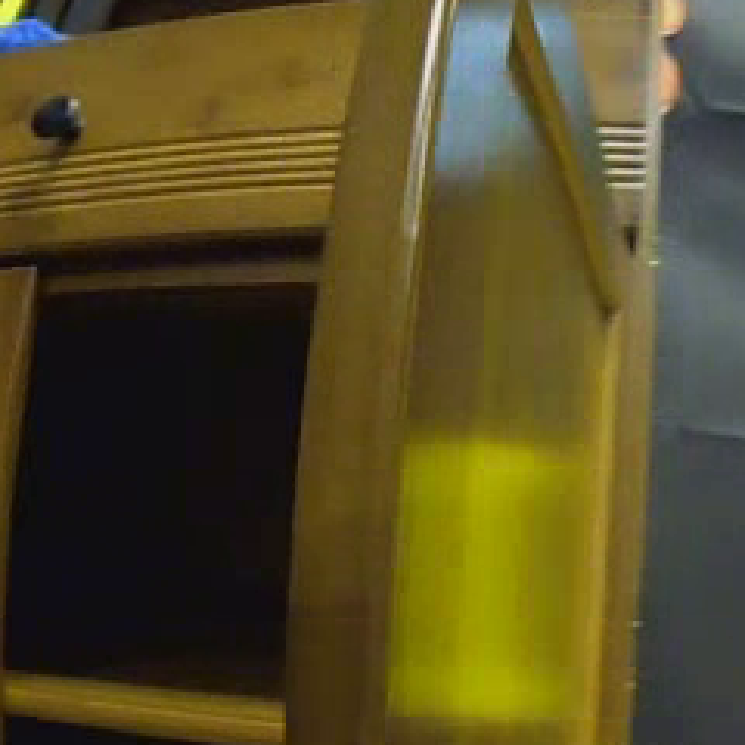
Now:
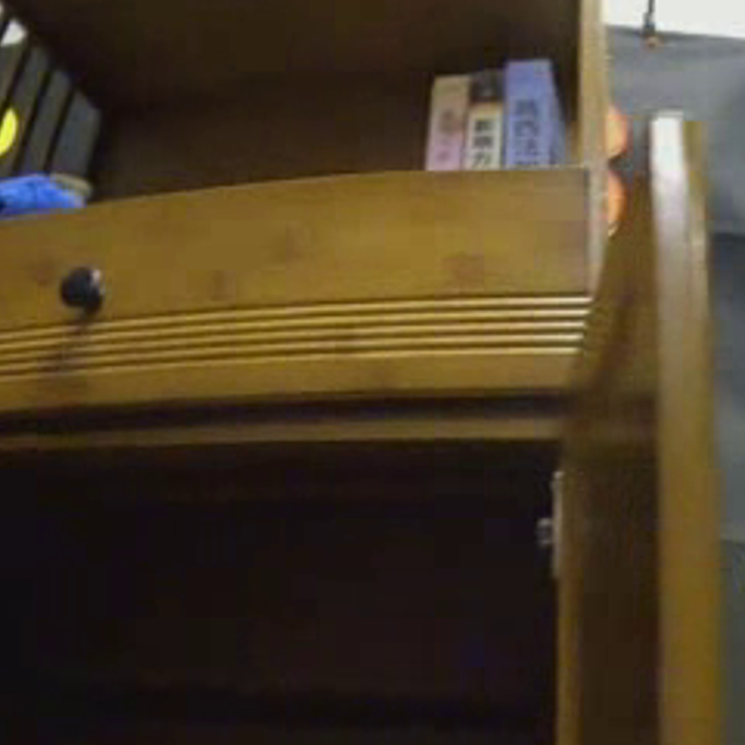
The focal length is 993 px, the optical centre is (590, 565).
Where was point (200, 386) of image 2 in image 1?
[181, 222]
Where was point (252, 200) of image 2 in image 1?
[259, 23]
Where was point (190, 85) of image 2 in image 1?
out of view
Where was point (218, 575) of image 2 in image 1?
[215, 460]
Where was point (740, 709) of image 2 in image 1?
out of view
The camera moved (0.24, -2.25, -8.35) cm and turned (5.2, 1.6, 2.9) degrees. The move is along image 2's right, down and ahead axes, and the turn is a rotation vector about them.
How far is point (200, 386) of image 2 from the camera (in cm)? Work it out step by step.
In image 1: (181, 222)
Lens distortion: too large to triangulate
Estimated depth ≈ 49.8 cm
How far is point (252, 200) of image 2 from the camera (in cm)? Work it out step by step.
In image 1: (259, 23)
Lens distortion: too large to triangulate
Estimated depth ≈ 51.8 cm
